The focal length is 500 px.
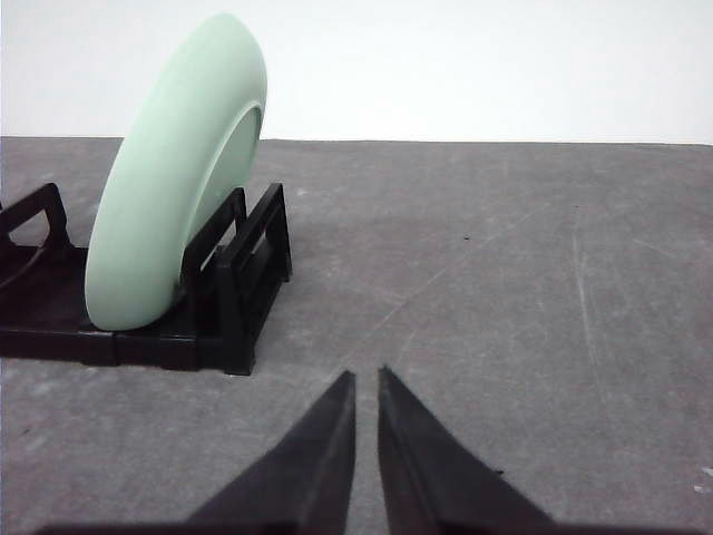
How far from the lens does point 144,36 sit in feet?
2.144

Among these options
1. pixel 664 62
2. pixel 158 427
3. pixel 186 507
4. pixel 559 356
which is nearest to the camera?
pixel 186 507

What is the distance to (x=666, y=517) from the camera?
0.225 metres

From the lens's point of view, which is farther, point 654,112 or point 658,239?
point 654,112

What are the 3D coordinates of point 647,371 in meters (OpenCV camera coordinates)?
(0.170, 0.064, 0.306)

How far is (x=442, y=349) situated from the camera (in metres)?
0.324

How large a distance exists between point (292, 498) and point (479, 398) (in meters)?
0.232

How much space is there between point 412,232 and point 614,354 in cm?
20.5

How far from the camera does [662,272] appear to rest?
402mm

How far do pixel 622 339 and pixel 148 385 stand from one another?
0.982ft

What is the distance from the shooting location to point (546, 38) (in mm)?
629

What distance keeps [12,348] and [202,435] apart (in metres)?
0.148

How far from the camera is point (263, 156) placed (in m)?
0.648

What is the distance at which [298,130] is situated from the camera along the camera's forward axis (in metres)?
0.705

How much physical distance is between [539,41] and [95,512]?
655 millimetres

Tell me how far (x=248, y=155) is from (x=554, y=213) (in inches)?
12.10

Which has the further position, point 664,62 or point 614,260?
point 664,62

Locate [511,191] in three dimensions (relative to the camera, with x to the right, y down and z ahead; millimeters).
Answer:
(157, -81, 545)

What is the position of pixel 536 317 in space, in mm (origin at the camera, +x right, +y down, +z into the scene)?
(119, 36, 352)

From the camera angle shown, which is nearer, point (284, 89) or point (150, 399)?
point (150, 399)

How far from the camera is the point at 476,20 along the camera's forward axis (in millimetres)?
624

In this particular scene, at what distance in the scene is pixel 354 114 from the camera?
27.13 inches

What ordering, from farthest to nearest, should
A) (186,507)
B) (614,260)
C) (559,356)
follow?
(614,260)
(559,356)
(186,507)
